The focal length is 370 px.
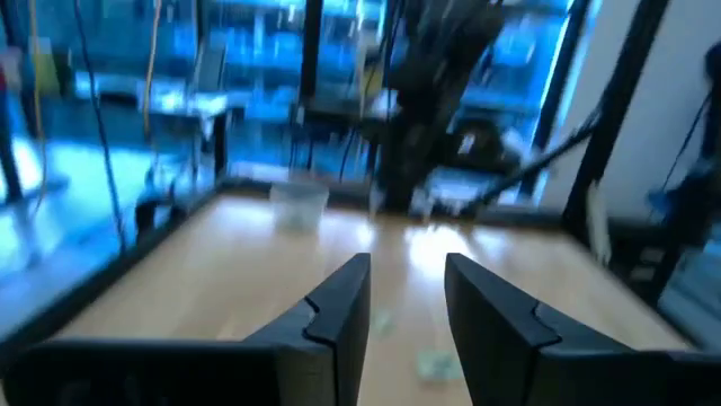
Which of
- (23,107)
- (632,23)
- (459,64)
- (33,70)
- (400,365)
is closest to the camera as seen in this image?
(400,365)

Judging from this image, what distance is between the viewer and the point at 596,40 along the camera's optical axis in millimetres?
2499

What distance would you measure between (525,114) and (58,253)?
3.337m

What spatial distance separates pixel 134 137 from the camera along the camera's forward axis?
2.919 m

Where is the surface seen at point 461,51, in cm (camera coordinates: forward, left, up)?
(42.4, -11.4, 18.1)

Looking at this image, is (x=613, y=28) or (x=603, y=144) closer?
(x=603, y=144)

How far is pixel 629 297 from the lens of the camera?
1.829ft

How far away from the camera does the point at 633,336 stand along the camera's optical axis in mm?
468

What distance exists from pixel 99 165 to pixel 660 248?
3573 millimetres

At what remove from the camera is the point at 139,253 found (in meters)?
0.493

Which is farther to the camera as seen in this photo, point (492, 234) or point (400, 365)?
point (492, 234)

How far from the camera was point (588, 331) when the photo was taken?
0.205ft

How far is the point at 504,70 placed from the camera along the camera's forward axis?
9.911ft

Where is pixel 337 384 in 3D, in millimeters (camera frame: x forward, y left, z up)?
(65, 5, -32)

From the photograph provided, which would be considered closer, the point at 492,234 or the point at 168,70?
the point at 492,234

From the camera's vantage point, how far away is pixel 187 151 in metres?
2.700

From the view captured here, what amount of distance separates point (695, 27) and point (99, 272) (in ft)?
10.454

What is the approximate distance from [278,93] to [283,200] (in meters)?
2.729

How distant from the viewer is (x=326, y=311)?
2.68 inches

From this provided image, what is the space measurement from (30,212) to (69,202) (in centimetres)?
20.7

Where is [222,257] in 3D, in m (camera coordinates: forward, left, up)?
(0.528, 0.206, -0.074)

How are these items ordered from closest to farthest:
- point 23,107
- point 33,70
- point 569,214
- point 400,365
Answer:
point 400,365, point 569,214, point 33,70, point 23,107
